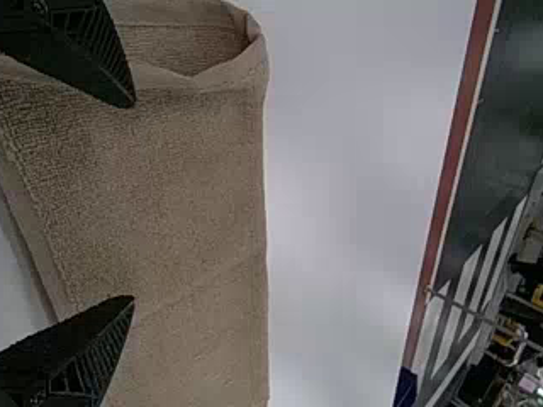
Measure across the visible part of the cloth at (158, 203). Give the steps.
Physical size ≈ 17.9 cm
Endpoints: (9, 203), (263, 203)
Size in pixels = 263 − 9 = 254 px
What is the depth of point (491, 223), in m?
4.55
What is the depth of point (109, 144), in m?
0.21
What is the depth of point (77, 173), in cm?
20.0
